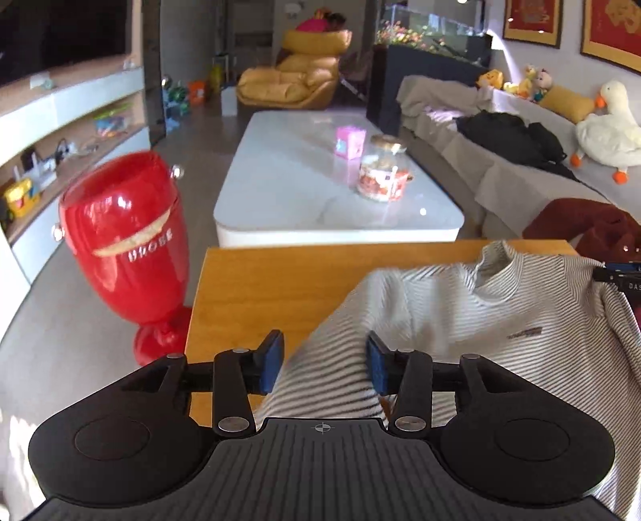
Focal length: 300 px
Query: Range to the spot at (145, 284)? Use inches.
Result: Roughly 20.3 in.
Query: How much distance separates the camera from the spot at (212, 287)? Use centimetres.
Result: Roughly 29.7 cm.
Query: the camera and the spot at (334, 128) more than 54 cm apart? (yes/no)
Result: Yes.
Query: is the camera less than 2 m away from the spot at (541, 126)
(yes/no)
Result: Yes.
